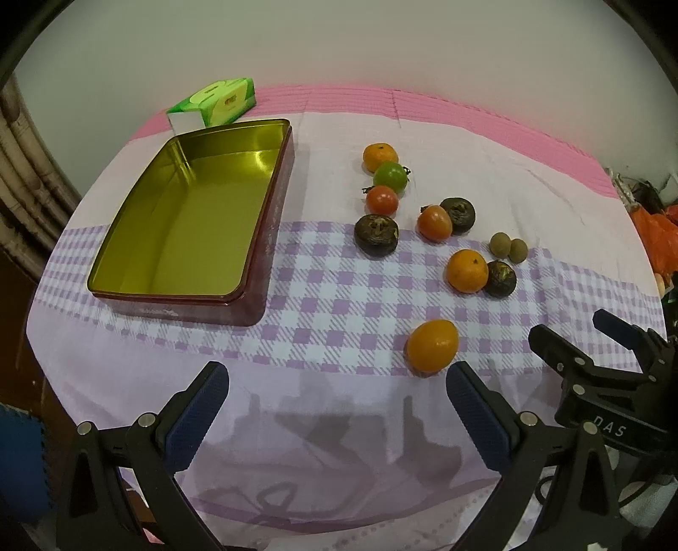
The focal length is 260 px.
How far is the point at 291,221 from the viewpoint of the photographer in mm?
250

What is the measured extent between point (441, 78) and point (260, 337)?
22.51 inches

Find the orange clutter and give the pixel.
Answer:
[657,237]

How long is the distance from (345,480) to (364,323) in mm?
124

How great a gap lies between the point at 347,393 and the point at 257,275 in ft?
0.35

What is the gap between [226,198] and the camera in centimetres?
26.4

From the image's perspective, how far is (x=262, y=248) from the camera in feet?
0.62

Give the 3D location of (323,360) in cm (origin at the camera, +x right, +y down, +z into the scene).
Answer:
(-1.0, 5.5, 19.1)

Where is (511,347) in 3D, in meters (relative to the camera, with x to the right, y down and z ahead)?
(0.158, 0.054, 0.195)

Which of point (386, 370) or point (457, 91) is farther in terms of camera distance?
point (457, 91)

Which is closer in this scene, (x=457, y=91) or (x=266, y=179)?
(x=266, y=179)

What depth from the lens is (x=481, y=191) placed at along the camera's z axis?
0.28m

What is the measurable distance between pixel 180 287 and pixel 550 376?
0.37 m

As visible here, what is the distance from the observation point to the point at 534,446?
4.7 cm

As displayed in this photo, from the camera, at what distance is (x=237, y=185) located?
0.27m

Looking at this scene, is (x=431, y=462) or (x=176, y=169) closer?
(x=431, y=462)

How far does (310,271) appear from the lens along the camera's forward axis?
0.23 metres

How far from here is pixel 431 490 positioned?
145 millimetres
